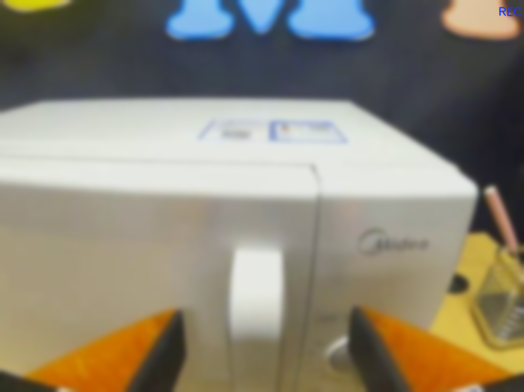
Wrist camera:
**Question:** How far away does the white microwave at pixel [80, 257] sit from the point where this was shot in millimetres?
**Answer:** Depth: 148 millimetres.

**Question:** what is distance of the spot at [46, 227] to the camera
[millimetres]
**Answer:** I'd estimate 141 millimetres.

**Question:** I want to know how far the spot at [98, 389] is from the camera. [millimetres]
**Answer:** About 85 millimetres from the camera.

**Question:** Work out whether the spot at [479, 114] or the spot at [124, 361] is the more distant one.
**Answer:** The spot at [479, 114] is deeper.

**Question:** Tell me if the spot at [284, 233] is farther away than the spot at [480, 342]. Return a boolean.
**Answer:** False

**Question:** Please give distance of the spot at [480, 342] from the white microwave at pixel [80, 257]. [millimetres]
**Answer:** Roughly 389 millimetres in a straight line.

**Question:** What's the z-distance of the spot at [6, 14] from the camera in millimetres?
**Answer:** Estimated at 495 millimetres.

